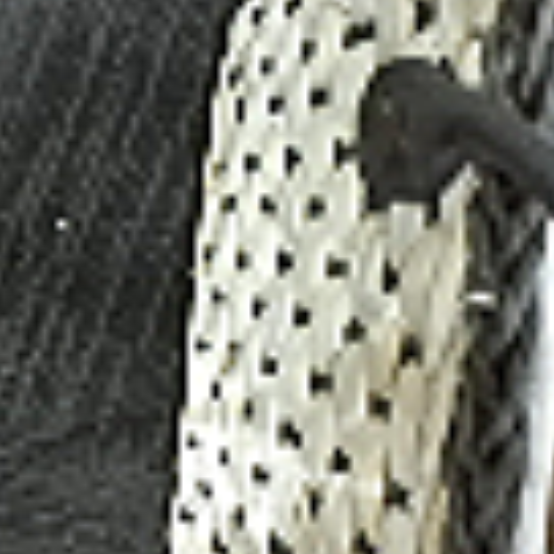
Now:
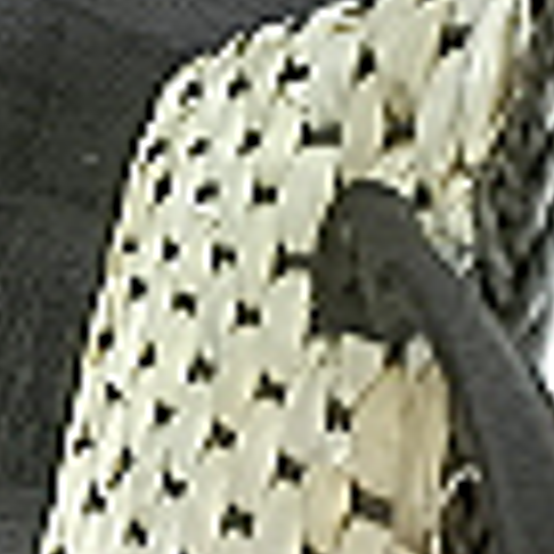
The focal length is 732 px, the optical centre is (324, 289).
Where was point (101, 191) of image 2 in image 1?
hidden
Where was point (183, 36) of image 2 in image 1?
out of view
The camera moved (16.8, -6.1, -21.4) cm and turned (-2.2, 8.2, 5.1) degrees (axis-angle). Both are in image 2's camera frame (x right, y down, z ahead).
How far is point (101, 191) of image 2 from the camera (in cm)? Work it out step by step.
Match in image 1: hidden, so can't triangulate
Estimated depth ≈ 54.1 cm
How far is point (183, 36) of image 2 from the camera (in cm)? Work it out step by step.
Match in image 1: out of view, so can't triangulate
Estimated depth ≈ 57.6 cm
